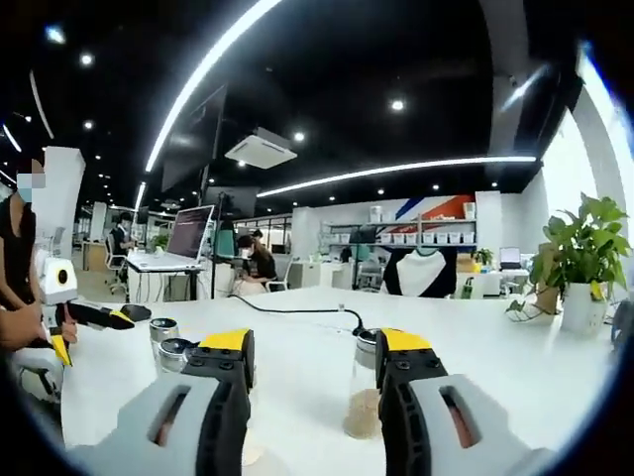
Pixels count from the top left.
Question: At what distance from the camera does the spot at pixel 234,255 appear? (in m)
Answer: Approx. 1.833m.

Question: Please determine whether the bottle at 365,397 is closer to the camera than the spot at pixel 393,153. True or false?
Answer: True.

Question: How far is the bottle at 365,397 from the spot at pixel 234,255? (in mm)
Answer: Approx. 1862mm.

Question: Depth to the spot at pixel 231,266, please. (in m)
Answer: Approx. 2.294m.

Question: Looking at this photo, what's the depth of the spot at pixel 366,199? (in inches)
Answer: Approx. 220.3in.

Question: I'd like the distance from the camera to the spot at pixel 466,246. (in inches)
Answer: Approx. 141.0in.

